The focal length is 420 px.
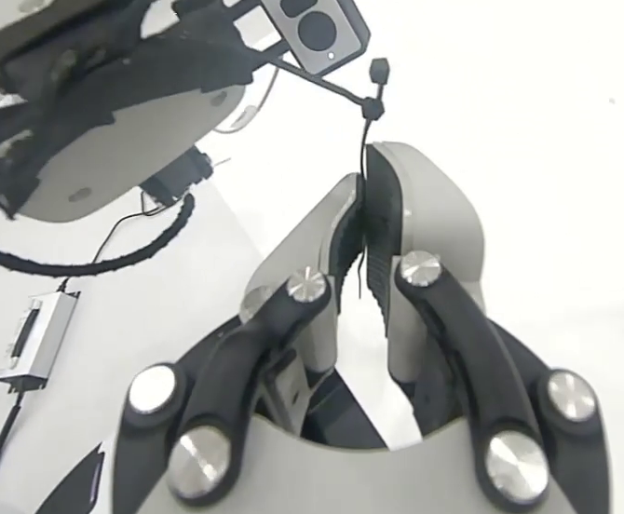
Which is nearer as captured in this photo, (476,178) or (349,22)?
(349,22)

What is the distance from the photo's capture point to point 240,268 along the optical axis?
130.4 centimetres

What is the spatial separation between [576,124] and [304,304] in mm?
468

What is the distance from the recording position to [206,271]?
1350 millimetres

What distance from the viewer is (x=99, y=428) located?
1266 mm

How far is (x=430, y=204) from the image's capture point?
99 millimetres

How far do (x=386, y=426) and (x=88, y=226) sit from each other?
5.180 feet

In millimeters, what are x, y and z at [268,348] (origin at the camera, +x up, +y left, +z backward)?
(-16, 7, -83)

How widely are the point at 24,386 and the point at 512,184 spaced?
4.816 ft

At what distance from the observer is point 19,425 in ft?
4.50

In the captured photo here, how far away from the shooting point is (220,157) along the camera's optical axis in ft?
1.93

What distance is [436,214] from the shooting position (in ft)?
0.33

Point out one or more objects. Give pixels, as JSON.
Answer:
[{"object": "zip tie", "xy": [365, 148]}]

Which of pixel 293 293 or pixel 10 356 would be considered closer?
pixel 293 293

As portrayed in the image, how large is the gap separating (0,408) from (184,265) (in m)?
0.62

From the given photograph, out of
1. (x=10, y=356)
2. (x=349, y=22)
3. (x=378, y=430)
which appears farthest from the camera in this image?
(x=10, y=356)

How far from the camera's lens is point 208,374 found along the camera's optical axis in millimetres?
78

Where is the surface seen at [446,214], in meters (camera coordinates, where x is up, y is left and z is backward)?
(0.011, -0.033, -0.099)
